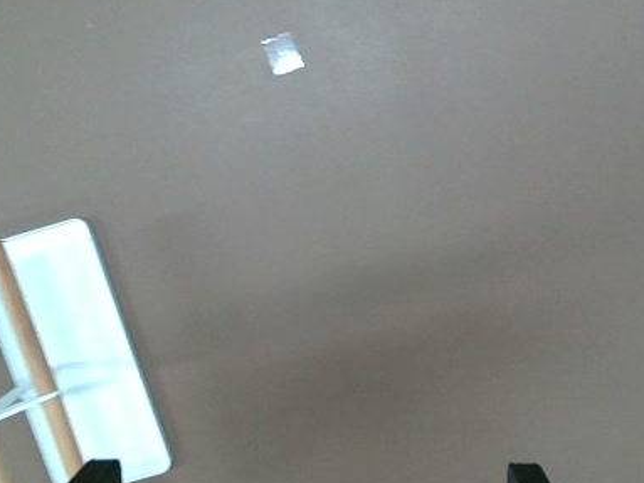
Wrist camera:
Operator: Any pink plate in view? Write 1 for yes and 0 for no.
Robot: 0
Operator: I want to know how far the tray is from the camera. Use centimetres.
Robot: I'd say 59 cm.
